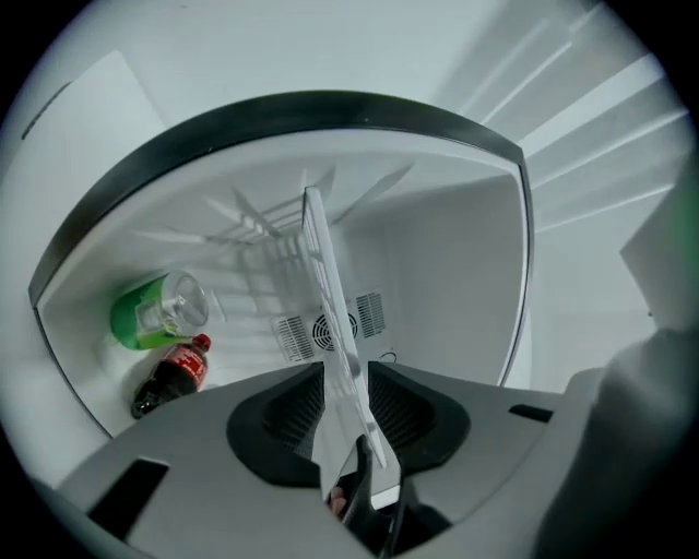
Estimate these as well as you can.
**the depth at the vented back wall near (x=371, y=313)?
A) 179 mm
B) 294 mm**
B) 294 mm

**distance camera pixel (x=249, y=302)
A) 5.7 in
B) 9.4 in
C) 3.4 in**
B) 9.4 in

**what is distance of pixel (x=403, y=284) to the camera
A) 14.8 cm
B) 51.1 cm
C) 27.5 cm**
C) 27.5 cm

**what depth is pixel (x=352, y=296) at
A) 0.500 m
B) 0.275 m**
B) 0.275 m

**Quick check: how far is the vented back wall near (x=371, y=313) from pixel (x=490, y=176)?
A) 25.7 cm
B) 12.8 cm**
A) 25.7 cm

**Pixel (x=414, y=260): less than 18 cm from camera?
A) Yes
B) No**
B) No

